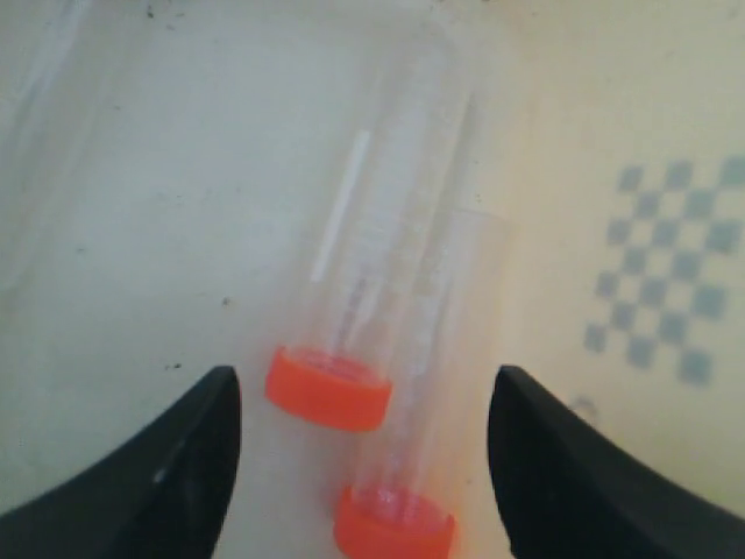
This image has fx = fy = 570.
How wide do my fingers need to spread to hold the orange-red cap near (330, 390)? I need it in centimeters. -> 1.9
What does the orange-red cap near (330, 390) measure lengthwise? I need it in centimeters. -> 3.6
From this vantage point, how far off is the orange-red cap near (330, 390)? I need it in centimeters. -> 16.4
